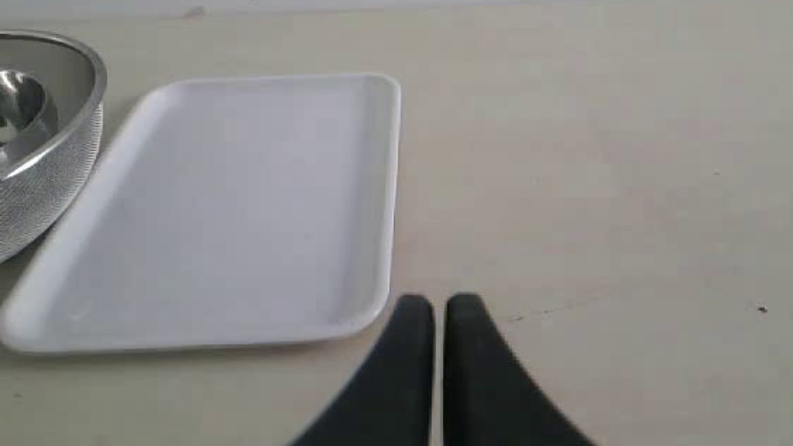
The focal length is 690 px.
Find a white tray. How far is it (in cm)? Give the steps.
Location: (241, 202)
Edges: (61, 219), (393, 207)
Span in pixels = sqrt((393 - 61)^2 + (219 - 207)^2) = 332 px
Actual span: about 19.7 cm
Distance from the camera = focal length * actual span / span in pixels = 690 * 19.7 / 332 = 40.9 cm
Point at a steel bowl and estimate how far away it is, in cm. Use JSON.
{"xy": [43, 130], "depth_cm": 38.4}
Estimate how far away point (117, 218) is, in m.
0.43
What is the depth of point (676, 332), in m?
0.34
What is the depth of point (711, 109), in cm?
50.3
